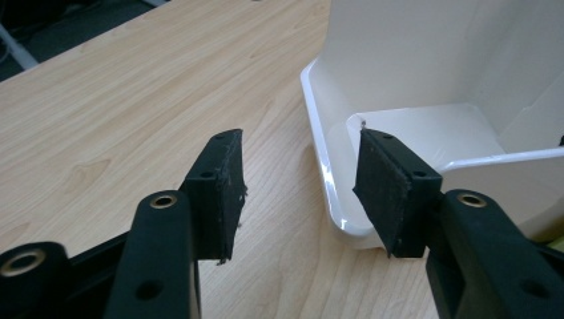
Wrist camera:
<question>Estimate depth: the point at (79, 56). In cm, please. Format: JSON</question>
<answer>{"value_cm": 34.0}</answer>
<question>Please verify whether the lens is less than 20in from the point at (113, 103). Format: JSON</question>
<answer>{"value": true}</answer>
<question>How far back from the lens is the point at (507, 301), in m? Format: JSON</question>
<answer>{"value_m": 0.048}</answer>
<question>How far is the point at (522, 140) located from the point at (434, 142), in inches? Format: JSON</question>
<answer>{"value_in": 2.4}</answer>
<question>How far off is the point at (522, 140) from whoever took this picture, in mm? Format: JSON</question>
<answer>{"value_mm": 217}</answer>
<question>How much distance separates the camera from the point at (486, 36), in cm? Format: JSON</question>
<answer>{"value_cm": 22.5}</answer>
